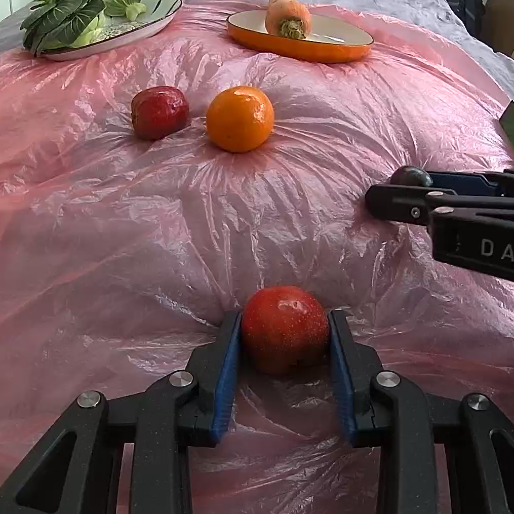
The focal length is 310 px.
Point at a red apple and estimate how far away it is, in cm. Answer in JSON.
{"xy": [285, 333], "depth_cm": 10.1}
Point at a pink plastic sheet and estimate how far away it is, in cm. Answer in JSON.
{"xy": [78, 227], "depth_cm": 11.7}
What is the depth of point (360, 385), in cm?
7.5
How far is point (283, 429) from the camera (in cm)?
9.2
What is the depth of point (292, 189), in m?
0.15
